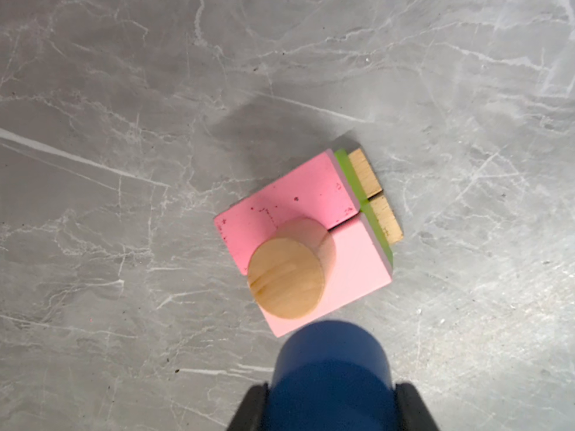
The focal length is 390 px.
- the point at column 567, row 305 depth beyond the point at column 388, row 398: 117 mm
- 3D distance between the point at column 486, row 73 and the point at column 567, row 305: 128 mm
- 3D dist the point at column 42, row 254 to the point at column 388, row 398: 271 mm
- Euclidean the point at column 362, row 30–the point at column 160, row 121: 129 mm
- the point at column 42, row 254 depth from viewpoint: 287 mm
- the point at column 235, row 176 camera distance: 239 mm
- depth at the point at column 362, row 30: 203 mm
